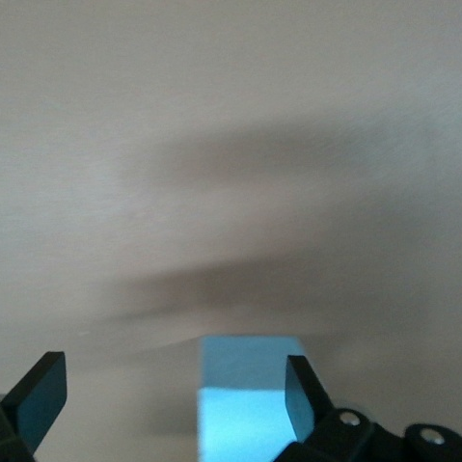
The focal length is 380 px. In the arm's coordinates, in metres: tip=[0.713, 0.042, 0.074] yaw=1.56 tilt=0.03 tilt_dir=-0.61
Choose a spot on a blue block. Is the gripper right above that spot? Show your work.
Blue block: pixel (250, 406)
Going straight down, the gripper lands at: (185, 323)
Offset right in the image ~ 0.034 m
Offset up in the image ~ -0.026 m
Image right, in the arm's axes = (cos(yaw), sin(yaw)) = (cos(1.56), sin(1.56)) = (0.011, 1.000)
Image up, in the arm's axes = (-sin(yaw), cos(yaw)) = (-1.000, 0.011)
Move = offset right * image right + offset up * image up = 0.034 * (0.011, 1.000) + (-0.026) * (-1.000, 0.011) = (0.026, 0.034) m
Target = tip + move = (0.713, 0.042) + (0.026, 0.034) = (0.739, 0.076) m
Length of the move = sqrt(0.026**2 + 0.034**2) = 0.043 m
Lined up (within 0.02 m)? 0.043 >= 0.02, so no
